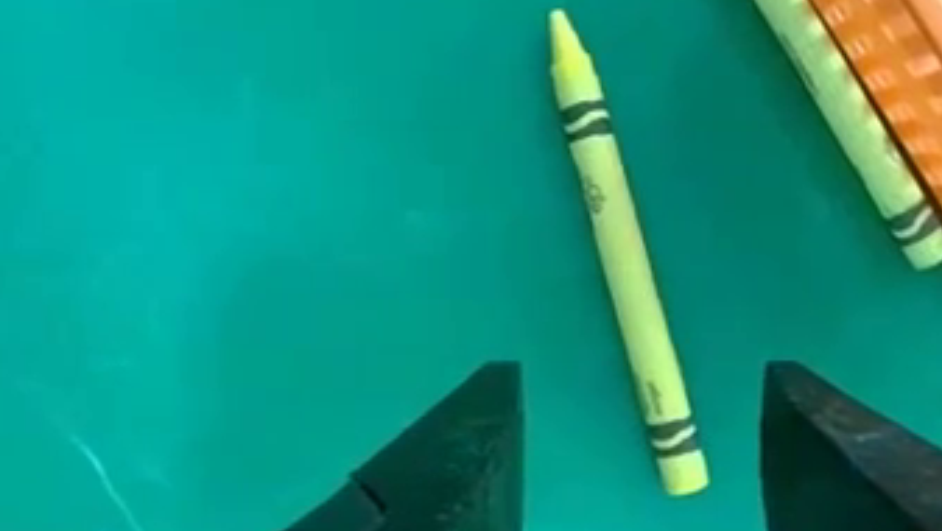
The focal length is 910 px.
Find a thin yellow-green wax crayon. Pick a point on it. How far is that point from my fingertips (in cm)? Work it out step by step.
Where the fingertips would meet: pixel (659, 414), depth ≈ 10.9 cm
Thin yellow-green wax crayon: pixel (621, 289), depth ≈ 16.8 cm
Ahead = object depth − fingertip depth = 16.8 − 10.9 = 5.9 cm
Right of the fingertips ≈ -0.1 cm
Down from the fingertips ≈ -1.3 cm
Total distance = √(ahead² + right² + down²) = √(5.9² + (-0.1)² + (-1.3)²) = 6.0 cm
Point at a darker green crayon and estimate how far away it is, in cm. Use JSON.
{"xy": [828, 82], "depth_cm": 17.0}
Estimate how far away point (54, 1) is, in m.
0.165
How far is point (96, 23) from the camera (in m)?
0.166
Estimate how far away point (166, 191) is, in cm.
16.6
